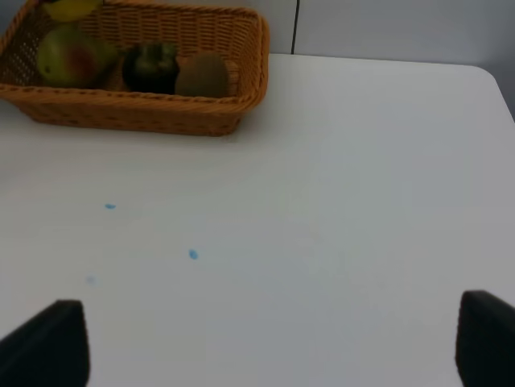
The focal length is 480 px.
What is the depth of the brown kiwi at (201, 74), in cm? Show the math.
Physical size ≈ 5.7 cm
Edge pixels: (178, 73), (227, 76)
Apparent size = sqrt((227 - 178)^2 + (76 - 73)^2) = 49 px
Depth = focal length * physical size / apparent size = 480 * 5.7 / 49 = 55.8 cm
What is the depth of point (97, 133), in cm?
58.7
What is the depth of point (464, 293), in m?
0.46
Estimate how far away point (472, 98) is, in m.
0.67
